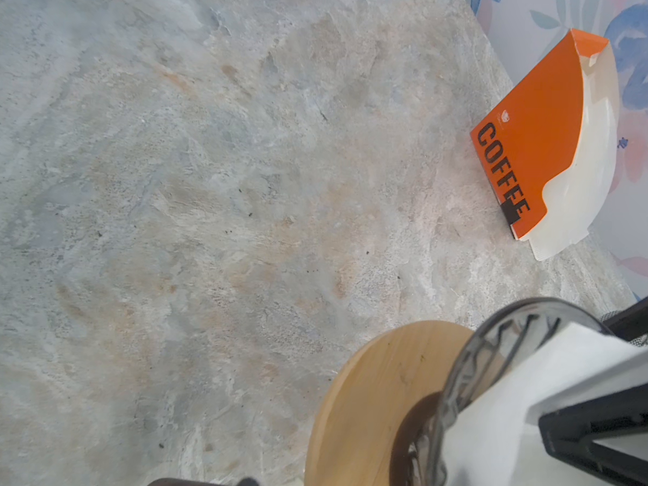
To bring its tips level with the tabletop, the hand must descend 15.8 centimetres.
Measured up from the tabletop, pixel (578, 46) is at 12.9 centimetres.
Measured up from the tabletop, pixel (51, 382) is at 0.0 centimetres.
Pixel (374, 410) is 12.3 centimetres above the tabletop.
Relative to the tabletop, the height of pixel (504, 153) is 3.2 centimetres.
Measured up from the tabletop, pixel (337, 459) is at 12.3 centimetres.
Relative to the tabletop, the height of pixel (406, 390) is 12.3 centimetres.
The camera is 25.2 centimetres above the tabletop.
